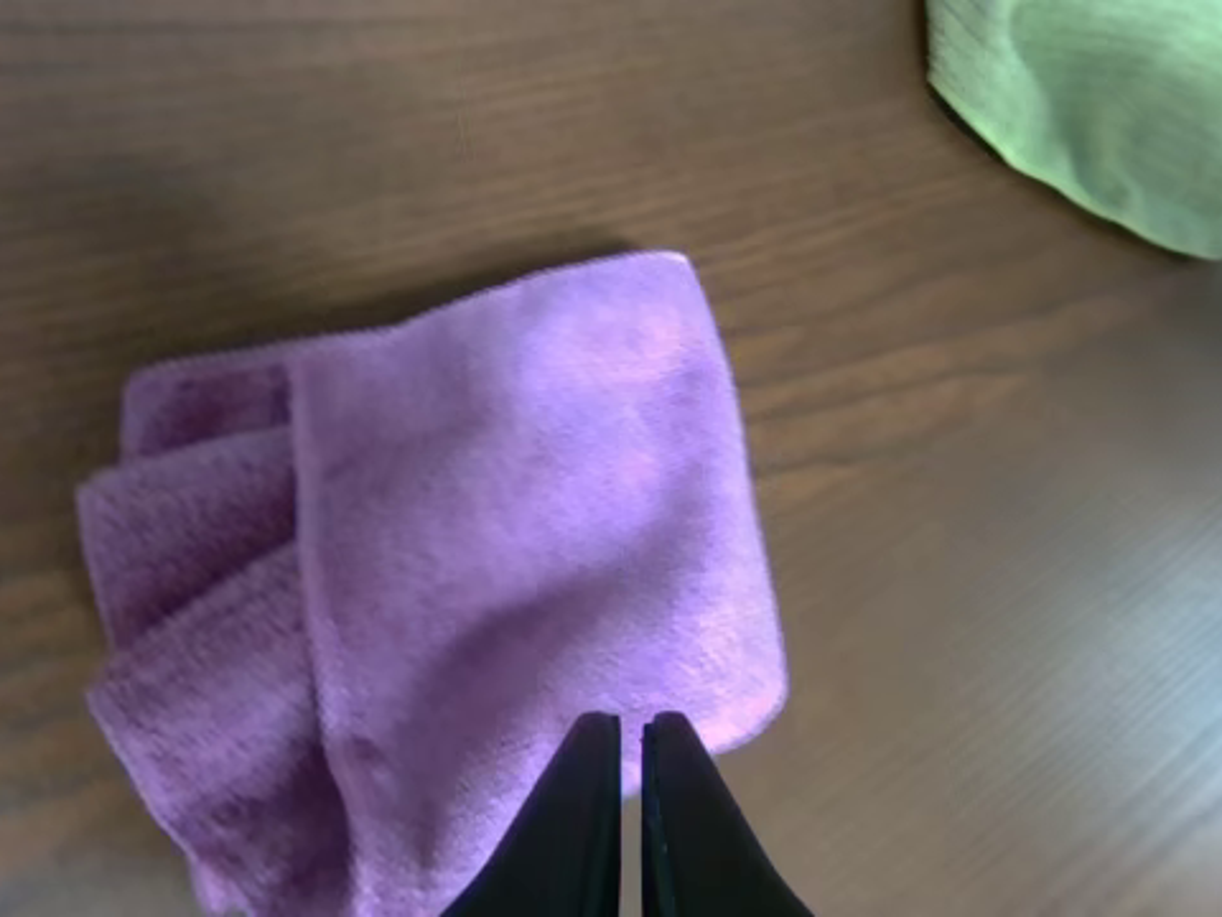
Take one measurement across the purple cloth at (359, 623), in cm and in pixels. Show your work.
True span ≈ 14.5 cm
Endpoints: (92, 688), (758, 528)
Span in the image = √((758 - 92)² + (688 - 528)²) = 685 px
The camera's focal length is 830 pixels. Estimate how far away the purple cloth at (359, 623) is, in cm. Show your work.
Distance = focal length × true span / span in the image = 830 × 14.5 / 685 = 17.6 cm
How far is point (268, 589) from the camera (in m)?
0.162
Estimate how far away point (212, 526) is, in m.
0.173
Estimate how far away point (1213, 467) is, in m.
0.354
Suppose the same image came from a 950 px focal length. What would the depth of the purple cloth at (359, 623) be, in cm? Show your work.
Distance = focal length × true span / span in the image = 950 × 14.5 / 685 = 20.1 cm
